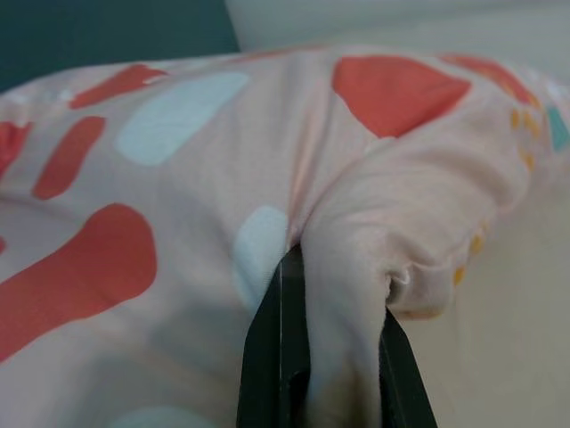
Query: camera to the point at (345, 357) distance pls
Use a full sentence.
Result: In camera coordinates, the point at (345, 357) has a depth of 6.6 centimetres.
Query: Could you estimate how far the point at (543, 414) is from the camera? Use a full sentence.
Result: Looking through the camera, the point at (543, 414) is about 19.8 centimetres away.
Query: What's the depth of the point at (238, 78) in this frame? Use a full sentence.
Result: Seen from the camera, the point at (238, 78) lies at a depth of 13.7 centimetres.
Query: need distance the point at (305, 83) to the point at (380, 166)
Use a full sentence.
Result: Taking depth into account, the point at (305, 83) and the point at (380, 166) are 4.8 centimetres apart.
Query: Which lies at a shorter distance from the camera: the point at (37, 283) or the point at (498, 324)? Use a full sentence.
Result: Looking at the point at (37, 283) and the point at (498, 324), what sits nearer the lens is the point at (37, 283).
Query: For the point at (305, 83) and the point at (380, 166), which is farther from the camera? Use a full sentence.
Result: Comparing the point at (305, 83) with the point at (380, 166), the object at greater depth is the point at (305, 83).
